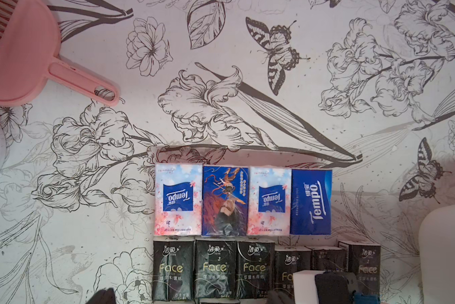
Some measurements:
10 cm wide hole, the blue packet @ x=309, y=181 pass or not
Yes
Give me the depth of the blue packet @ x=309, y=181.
Approx. 26.4 cm
